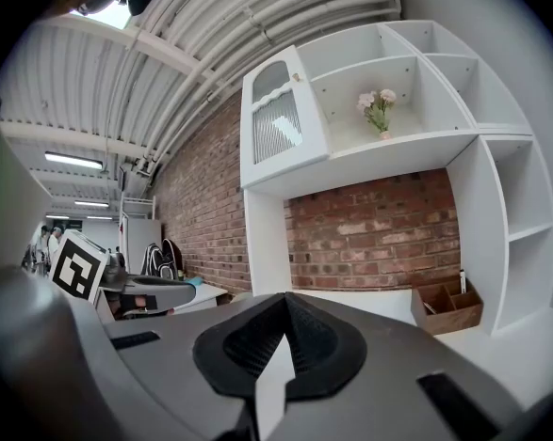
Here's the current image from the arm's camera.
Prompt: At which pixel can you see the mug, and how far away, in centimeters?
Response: I can't see the mug here.

